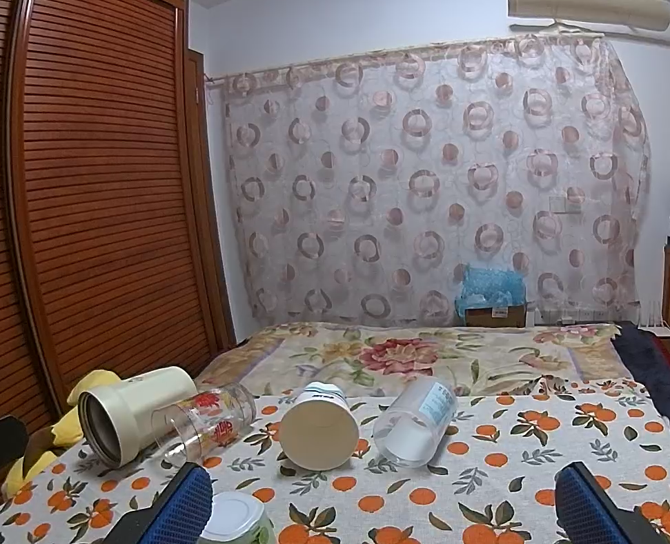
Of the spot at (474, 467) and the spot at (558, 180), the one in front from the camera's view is the spot at (474, 467).
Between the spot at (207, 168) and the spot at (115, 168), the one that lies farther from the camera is the spot at (207, 168).
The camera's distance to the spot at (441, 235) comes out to 217 cm.
